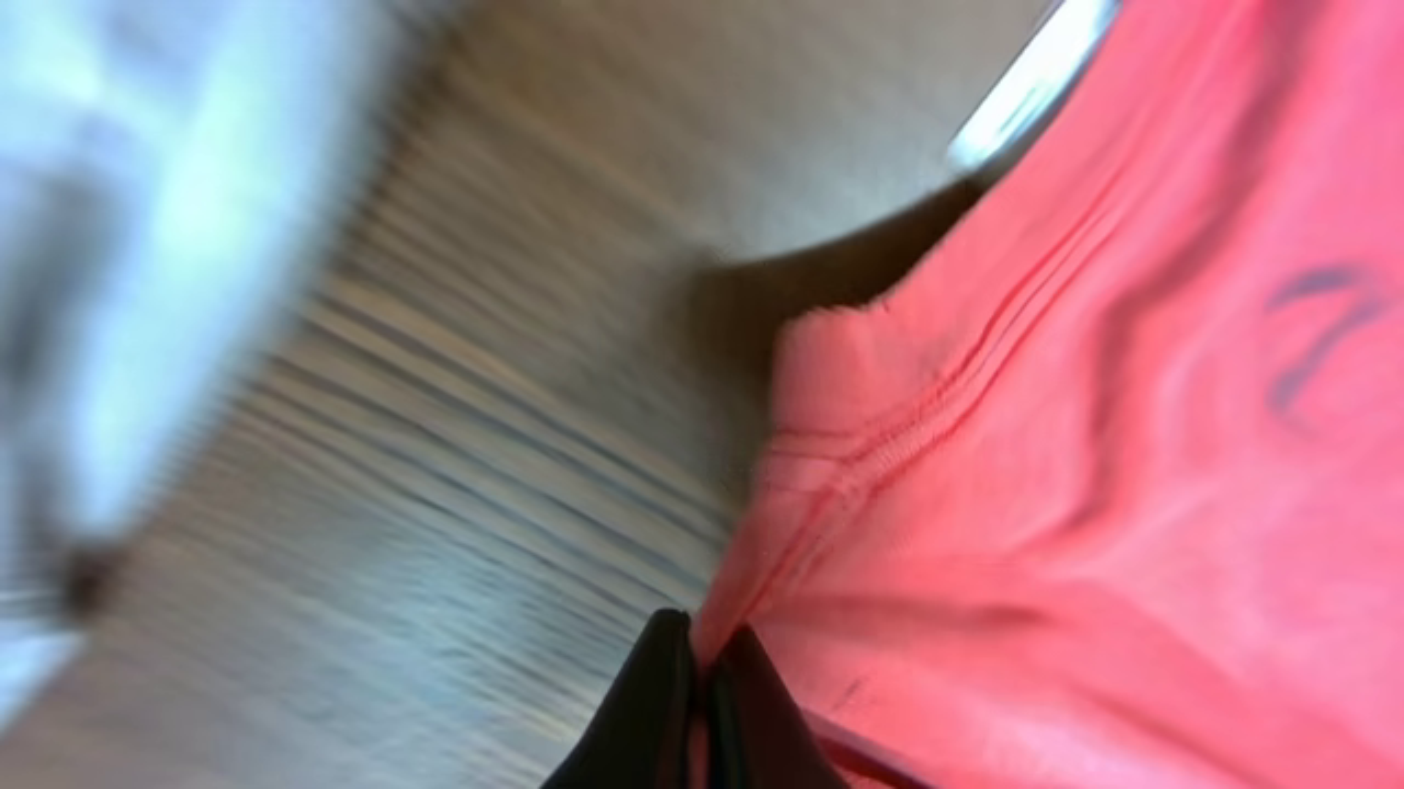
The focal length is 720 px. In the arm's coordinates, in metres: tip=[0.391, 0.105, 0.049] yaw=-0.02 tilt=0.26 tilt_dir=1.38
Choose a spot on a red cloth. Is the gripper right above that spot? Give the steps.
Red cloth: pixel (1060, 577)
Going straight down, the gripper lands at: (688, 508)
Error right in the image: about 0.077 m
Error up in the image: about -0.013 m
Image right, in the arm's axes = (cos(yaw), sin(yaw)) = (cos(-0.02), sin(-0.02)) = (1.000, -0.020)
Image up, in the arm's axes = (-sin(yaw), cos(yaw)) = (0.020, 1.000)
Move = error right * image right + error up * image up = 0.077 * (1.000, -0.020) + (-0.013) * (0.020, 1.000) = (0.077, -0.015) m
Goal = tip + move = (0.391, 0.105) + (0.077, -0.015) = (0.468, 0.090) m
Distance to move = sqrt(0.077^2 + (-0.015)^2) = 0.078 m
Lined up (within 0.02 m)? 0.078 >= 0.02, so no
